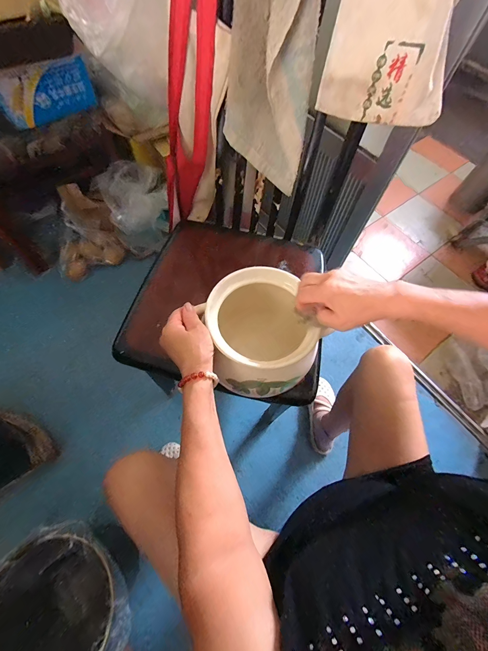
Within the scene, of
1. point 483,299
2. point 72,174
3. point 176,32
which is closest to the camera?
point 483,299

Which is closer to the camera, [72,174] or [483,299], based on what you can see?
[483,299]

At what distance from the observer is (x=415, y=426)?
1.630 feet

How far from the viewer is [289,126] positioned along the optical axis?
46.5cm

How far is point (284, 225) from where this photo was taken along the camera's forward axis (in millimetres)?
639

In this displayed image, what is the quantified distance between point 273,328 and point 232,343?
8.7cm

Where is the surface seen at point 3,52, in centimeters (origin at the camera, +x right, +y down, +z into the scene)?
(-62.8, -71.1, 70.9)

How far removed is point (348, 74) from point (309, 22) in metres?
0.08

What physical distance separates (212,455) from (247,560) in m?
0.10

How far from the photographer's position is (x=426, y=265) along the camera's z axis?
1405 millimetres

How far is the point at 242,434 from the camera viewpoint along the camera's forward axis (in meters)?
0.86

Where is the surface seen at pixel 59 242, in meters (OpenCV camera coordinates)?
(-0.689, -0.310, 1.016)

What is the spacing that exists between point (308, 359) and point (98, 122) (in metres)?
1.08

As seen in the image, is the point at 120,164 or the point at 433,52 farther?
the point at 120,164

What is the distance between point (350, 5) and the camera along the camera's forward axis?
0.36 m

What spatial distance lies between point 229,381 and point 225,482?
0.458ft

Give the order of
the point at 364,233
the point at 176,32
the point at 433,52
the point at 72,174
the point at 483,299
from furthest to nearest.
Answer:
1. the point at 364,233
2. the point at 72,174
3. the point at 176,32
4. the point at 433,52
5. the point at 483,299

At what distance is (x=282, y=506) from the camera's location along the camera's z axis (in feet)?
2.58

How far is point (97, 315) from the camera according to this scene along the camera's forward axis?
1.11m

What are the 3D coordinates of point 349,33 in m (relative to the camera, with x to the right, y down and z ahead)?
(0.145, -0.403, 0.375)

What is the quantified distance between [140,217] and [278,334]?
774mm

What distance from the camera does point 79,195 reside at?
3.277 feet
